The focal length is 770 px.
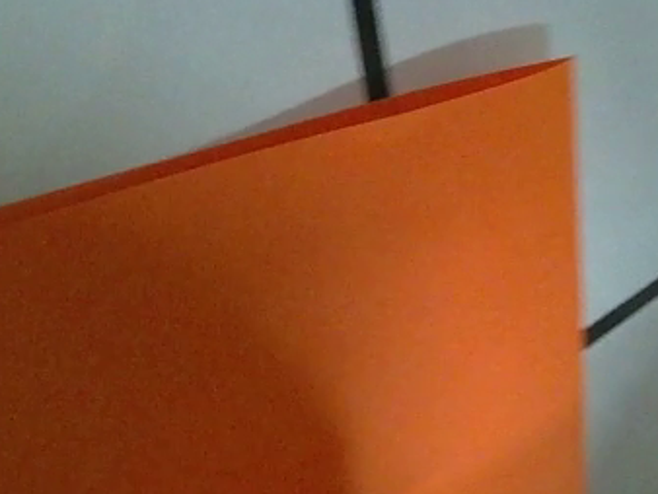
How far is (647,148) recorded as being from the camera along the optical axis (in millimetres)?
127

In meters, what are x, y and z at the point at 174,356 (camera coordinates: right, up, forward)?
(-0.015, -0.011, 0.078)

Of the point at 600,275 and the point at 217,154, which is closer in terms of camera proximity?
the point at 217,154

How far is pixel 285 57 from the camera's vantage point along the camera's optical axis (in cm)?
8.1

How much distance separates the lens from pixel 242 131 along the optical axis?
8.0cm

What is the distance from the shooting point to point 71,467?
74mm

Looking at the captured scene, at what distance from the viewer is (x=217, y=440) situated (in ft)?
0.272

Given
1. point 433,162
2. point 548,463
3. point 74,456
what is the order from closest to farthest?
point 74,456 → point 433,162 → point 548,463

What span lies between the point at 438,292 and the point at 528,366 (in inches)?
1.00

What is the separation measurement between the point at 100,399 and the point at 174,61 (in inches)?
1.30

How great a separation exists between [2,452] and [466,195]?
6.1cm

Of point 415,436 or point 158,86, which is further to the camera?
point 415,436

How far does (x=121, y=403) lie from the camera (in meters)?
0.075

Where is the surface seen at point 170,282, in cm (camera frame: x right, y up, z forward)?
(-1.5, -0.4, 7.6)

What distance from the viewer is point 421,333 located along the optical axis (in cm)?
9.9

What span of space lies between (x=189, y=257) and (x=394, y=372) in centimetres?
3.3

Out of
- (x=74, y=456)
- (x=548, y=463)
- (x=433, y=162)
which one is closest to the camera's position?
(x=74, y=456)

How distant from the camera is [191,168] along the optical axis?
7.6cm

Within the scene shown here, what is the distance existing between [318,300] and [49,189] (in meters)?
0.032

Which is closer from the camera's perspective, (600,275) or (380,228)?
(380,228)

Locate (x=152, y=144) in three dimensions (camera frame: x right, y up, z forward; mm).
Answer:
(-17, 10, 74)

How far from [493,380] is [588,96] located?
45 mm

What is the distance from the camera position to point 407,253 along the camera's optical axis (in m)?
0.095
